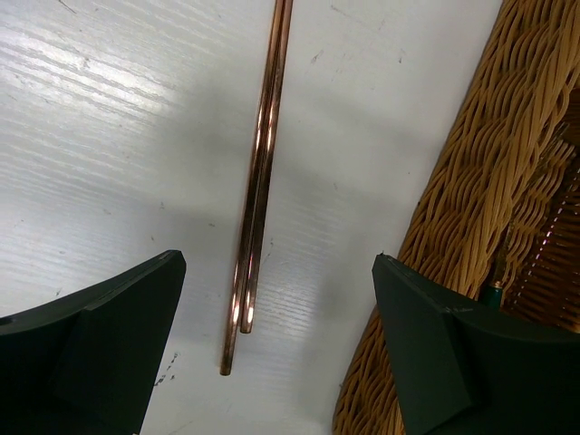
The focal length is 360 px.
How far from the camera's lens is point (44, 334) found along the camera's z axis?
2.65 inches

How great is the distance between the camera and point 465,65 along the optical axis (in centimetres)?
21.0

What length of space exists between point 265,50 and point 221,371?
0.181 m

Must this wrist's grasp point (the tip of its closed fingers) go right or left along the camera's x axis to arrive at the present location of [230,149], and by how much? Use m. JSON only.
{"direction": "left", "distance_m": 0.025}

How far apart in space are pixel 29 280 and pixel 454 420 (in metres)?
0.191

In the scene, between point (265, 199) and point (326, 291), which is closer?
point (265, 199)

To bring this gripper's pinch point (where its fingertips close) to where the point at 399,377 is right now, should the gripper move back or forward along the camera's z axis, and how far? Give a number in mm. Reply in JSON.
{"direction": "back", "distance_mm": 34}

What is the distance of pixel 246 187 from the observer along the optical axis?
0.192 metres

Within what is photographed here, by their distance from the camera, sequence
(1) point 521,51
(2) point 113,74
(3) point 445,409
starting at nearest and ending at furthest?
(3) point 445,409 → (2) point 113,74 → (1) point 521,51

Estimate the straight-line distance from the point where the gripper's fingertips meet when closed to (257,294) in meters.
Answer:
0.068

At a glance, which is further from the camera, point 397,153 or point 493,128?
point 397,153

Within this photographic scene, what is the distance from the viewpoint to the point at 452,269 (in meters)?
0.179

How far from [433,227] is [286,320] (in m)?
0.104

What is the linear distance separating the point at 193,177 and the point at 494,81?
0.173 metres

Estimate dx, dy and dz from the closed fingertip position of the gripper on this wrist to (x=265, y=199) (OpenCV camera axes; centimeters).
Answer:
(-0.7, -2.8, 4.5)

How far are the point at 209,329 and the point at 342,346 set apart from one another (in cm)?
8.9

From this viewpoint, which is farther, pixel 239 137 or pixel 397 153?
pixel 397 153

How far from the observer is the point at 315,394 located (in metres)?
0.241

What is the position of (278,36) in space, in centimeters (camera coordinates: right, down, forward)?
(-0.6, -9.2, 17.6)

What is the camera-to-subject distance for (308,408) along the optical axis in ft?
0.794

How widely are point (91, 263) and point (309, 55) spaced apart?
0.154m

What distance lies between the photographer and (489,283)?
0.240 metres

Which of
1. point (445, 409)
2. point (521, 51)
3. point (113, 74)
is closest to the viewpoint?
point (445, 409)

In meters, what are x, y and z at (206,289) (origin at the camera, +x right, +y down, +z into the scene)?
(-0.047, 0.039, 0.200)

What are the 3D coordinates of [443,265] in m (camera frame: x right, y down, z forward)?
(0.081, 0.024, 0.186)

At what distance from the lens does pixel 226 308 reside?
0.206 metres

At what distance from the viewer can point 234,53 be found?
174 millimetres
